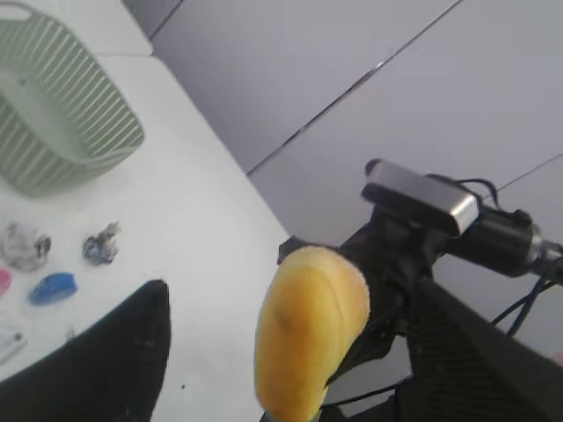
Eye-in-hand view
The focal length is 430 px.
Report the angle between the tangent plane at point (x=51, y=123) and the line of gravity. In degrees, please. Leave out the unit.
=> 89
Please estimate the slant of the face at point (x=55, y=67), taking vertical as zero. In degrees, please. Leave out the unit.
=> 10
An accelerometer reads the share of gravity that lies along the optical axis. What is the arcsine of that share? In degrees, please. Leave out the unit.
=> 28
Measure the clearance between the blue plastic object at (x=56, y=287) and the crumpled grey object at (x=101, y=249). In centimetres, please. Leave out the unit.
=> 5.9
